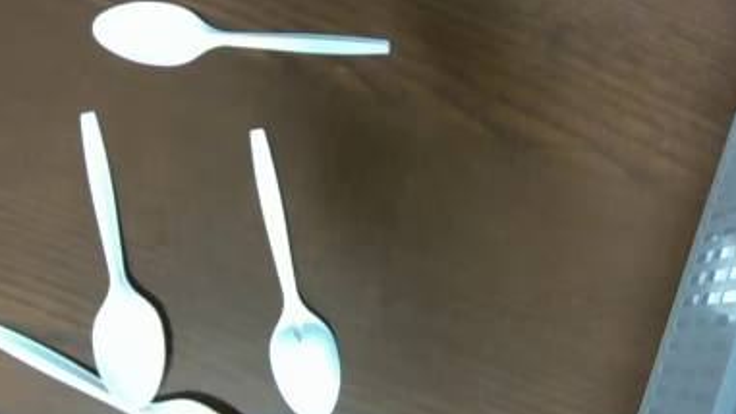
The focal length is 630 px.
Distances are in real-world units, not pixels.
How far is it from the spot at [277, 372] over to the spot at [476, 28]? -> 0.239 metres.
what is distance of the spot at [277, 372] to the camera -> 0.343 metres.
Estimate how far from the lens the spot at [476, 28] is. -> 0.397 metres.
